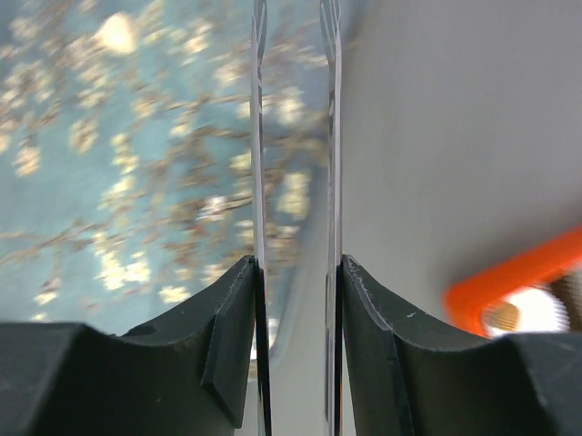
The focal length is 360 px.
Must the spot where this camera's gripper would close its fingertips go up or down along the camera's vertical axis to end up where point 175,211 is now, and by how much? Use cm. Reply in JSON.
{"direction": "up", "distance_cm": 2.6}

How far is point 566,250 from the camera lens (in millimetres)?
324

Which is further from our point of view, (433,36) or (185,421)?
(433,36)

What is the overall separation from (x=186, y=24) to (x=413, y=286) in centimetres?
32.9

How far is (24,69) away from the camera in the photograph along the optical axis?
1.025 feet

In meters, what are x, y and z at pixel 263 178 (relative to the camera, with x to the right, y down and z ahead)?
(-0.030, -0.038, 0.334)

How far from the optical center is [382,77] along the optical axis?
34.2 cm

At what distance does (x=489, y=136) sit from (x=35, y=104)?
43.0 cm

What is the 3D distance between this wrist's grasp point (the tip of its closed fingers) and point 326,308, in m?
0.212

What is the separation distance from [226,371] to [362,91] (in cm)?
31.1

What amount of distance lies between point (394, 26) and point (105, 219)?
12.94 inches

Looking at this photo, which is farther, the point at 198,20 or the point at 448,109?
the point at 448,109

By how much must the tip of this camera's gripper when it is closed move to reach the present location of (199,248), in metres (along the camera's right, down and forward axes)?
(-0.091, 0.009, 0.184)

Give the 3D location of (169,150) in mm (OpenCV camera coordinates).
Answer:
(-116, -63, 325)

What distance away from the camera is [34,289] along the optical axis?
324 millimetres

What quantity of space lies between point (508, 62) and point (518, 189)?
0.419 ft

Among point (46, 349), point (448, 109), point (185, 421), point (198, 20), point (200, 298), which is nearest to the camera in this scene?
point (46, 349)

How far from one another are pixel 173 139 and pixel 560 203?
15.41 inches

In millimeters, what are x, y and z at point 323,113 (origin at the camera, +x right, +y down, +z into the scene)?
(26, -99, 335)

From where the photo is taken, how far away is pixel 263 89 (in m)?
0.329

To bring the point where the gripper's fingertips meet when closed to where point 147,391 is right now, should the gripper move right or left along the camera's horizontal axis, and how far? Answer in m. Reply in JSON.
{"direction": "left", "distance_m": 0.023}

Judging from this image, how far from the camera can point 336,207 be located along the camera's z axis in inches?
13.57

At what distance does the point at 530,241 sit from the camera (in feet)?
1.187

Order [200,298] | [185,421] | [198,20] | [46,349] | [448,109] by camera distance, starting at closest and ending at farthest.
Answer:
[46,349] → [185,421] → [200,298] → [198,20] → [448,109]

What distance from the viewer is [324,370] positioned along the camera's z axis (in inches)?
13.88

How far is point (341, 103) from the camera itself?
0.338 meters

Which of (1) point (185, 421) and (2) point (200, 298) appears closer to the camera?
(1) point (185, 421)
